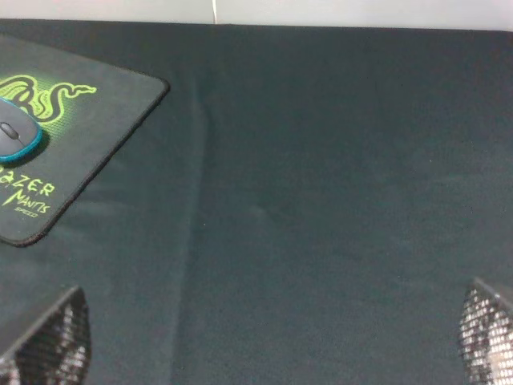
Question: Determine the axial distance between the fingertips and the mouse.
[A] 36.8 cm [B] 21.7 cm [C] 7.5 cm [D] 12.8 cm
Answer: A

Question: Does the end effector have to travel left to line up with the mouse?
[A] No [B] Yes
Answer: B

